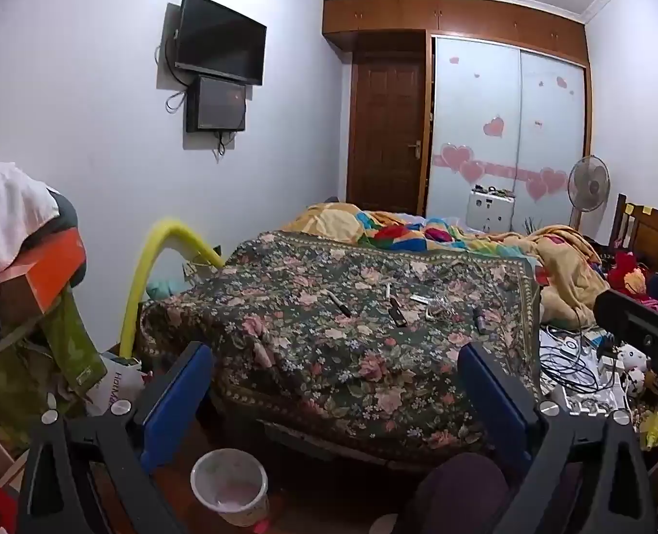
<question>How far off is the point at column 381, row 503 from whoever took this picture?</question>
<answer>That's 621 mm.</answer>
<question>Distance of the floral blanket at column 335, row 330 from camera < 400 mm? True or false?</question>
<answer>False.</answer>
<question>Compute the depth of the point at column 196, row 39 in camera coordinates.</question>
<answer>Its depth is about 970 mm.</answer>
<question>Distance from camera: which is greater, the point at column 422, row 81 or the point at column 320, row 427?</question>
<answer>the point at column 422, row 81</answer>
<question>Looking at this photo, would you say the point at column 265, row 353 is nearer to the camera than the point at column 470, row 24? True or false?</question>
<answer>True.</answer>
